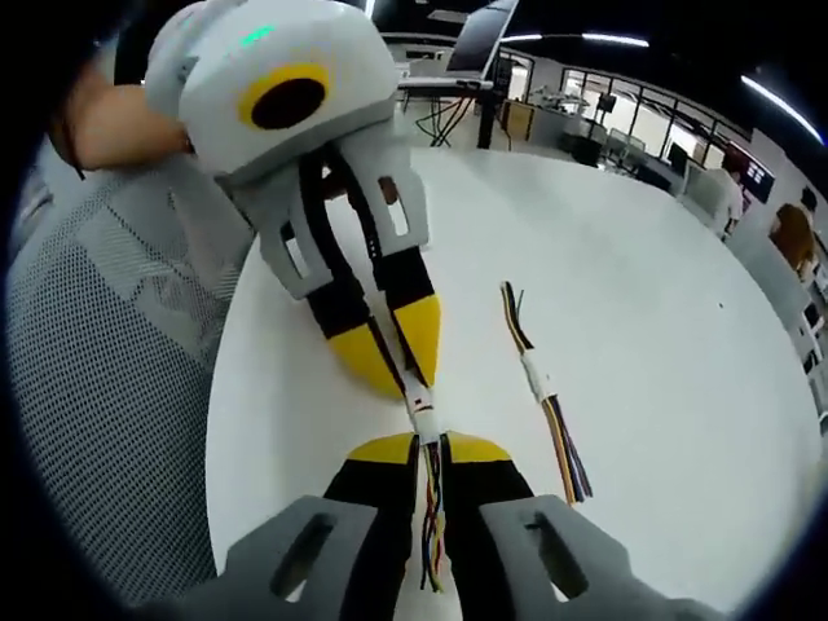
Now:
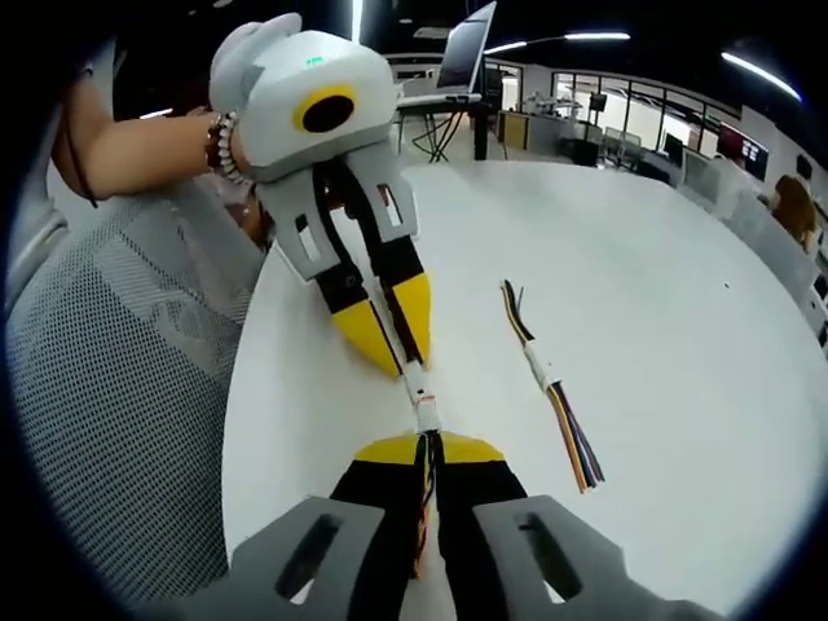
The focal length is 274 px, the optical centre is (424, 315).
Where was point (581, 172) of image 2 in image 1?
[585, 172]
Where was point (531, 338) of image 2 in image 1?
[529, 347]
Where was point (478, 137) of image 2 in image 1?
[483, 125]
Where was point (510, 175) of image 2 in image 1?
[515, 168]
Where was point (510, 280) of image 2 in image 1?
[511, 281]
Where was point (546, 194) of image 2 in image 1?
[550, 192]
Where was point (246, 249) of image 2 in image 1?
[236, 225]
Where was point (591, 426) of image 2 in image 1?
[583, 441]
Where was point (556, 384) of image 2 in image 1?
[553, 398]
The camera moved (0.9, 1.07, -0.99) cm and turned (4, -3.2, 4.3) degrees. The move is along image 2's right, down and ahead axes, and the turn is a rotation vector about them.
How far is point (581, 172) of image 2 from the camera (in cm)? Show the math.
Same point in image 1: (585, 172)
Lens distortion: too large to triangulate
Depth by eye ~ 51.9 cm
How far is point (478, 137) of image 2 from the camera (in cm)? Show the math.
Same point in image 1: (483, 125)
Lens distortion: too large to triangulate
Depth by eye ~ 63.0 cm
